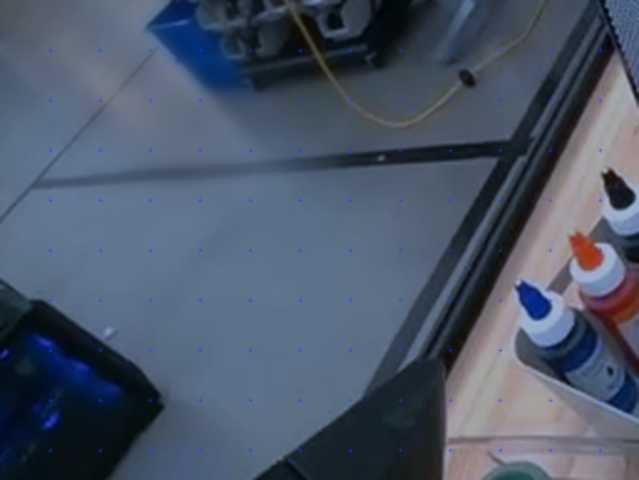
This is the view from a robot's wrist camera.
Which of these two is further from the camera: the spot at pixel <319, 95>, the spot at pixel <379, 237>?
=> the spot at pixel <319, 95>
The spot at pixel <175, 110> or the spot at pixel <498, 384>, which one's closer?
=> the spot at pixel <498, 384>
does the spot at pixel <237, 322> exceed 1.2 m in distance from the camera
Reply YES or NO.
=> YES
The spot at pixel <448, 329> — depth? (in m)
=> 0.59 m
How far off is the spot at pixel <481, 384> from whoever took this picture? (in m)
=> 0.56 m
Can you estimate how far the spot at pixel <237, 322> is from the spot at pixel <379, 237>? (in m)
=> 0.53 m
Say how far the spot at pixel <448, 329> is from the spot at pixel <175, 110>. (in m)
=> 3.95 m
